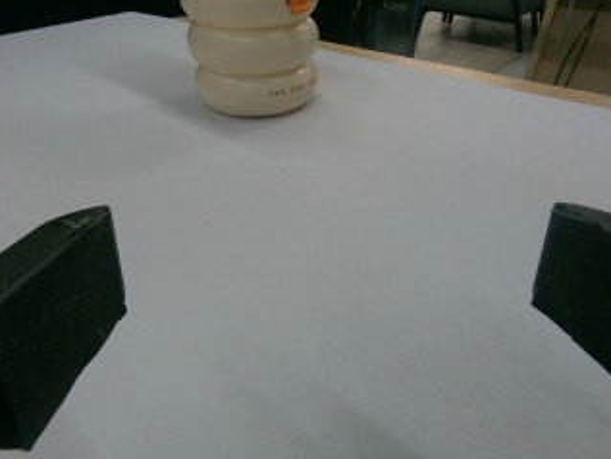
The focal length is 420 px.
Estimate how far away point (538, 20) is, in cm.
310.0
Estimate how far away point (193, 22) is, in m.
0.312
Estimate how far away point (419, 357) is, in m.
0.157
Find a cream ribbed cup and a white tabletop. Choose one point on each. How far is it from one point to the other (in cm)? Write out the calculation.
Cream ribbed cup: pixel (253, 62), depth ≈ 30.2 cm
White tabletop: pixel (353, 236), depth ≈ 21.5 cm
Gap in the image plane ≈ 13.8 cm
Depth gap = 30.2 - 21.5 = 8.7 cm
Distance = sqrt(gap in the image plane^2 + depth gap^2) = sqrt(13.8^2 + 8.7^2) = 16.3 cm
